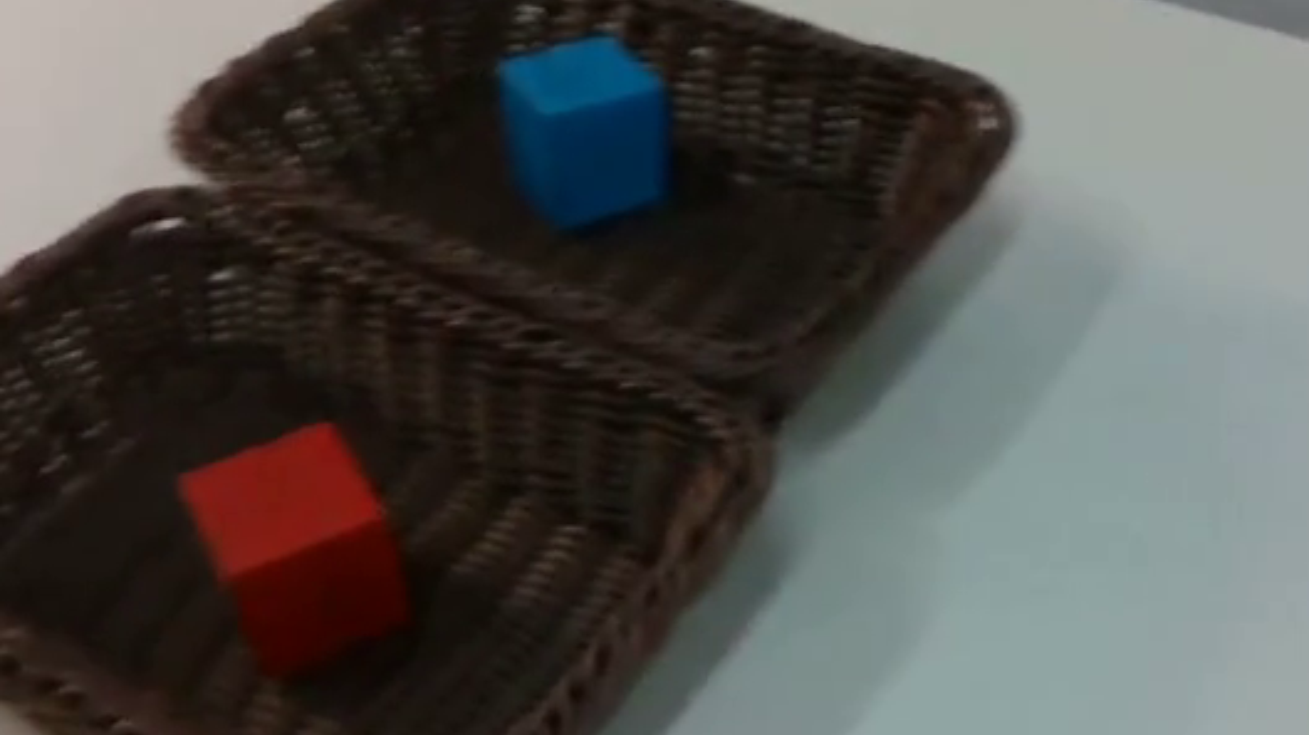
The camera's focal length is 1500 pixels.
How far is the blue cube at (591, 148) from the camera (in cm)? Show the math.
True span ≈ 7.0 cm
Edges: (571, 43), (606, 220)
Apparent span = sqrt((606 - 571)^2 + (220 - 43)^2) = 180 px
Distance from the camera = focal length * true span / apparent span = 1500 * 7.0 / 180 = 58.3 cm
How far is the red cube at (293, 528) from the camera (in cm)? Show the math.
True span ≈ 6.7 cm
Edges: (257, 447), (347, 646)
Apparent span = sqrt((347 - 257)^2 + (646 - 447)^2) = 218 px
Distance from the camera = focal length * true span / apparent span = 1500 * 6.7 / 218 = 46.1 cm
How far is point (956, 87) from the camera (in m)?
0.582
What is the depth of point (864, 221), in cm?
61.7
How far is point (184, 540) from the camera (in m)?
0.519
